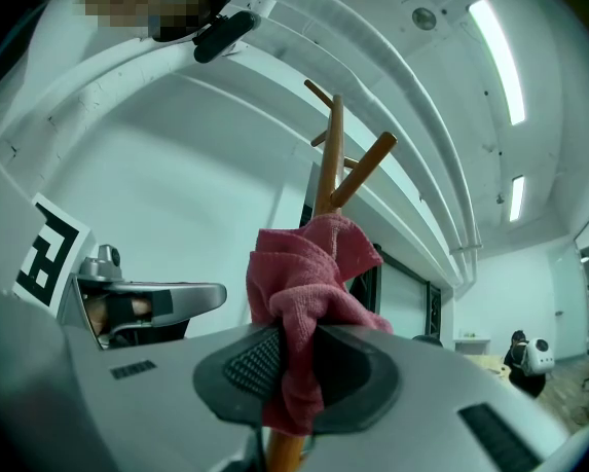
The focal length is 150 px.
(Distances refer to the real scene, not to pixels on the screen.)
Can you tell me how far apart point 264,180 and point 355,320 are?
0.53 m

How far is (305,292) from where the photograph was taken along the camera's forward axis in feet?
0.31

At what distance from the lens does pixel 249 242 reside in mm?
446

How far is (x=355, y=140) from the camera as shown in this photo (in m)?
0.73

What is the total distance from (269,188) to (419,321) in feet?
8.32

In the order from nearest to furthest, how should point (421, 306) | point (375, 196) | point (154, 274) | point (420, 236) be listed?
1. point (154, 274)
2. point (375, 196)
3. point (420, 236)
4. point (421, 306)

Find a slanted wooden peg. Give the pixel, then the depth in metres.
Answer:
(362, 168), 0.144 metres

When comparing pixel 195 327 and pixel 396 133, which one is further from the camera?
pixel 396 133

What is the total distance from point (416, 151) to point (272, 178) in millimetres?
781

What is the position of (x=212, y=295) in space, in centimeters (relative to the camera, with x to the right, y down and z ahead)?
(-7.7, 5.5, 12.9)

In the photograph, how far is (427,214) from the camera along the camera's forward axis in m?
1.18

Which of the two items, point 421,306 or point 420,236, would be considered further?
point 421,306

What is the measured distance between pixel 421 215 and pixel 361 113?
1033mm

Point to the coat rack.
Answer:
[330,157]

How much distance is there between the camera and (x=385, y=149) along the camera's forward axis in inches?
4.91

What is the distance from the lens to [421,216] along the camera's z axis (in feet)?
3.56

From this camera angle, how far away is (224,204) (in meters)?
0.44

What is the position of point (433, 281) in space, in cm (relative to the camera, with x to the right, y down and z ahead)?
(224.9, 71.3, 193.3)

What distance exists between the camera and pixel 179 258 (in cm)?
33.7
